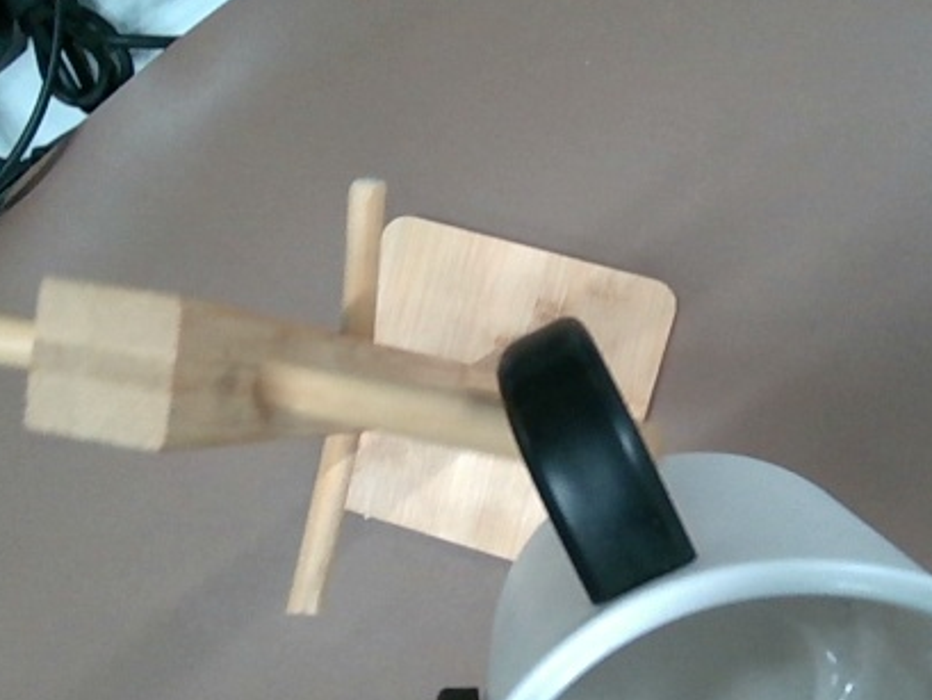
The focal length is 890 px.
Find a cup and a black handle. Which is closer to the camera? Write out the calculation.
Cup: pixel (791, 682), depth ≈ 20.3 cm
Black handle: pixel (593, 473), depth ≈ 11.7 cm
Depths: 11.7 < 20.3
Closer to the camera: black handle
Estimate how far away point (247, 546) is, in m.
0.500
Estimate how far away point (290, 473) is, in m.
0.495
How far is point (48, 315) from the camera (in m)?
0.144
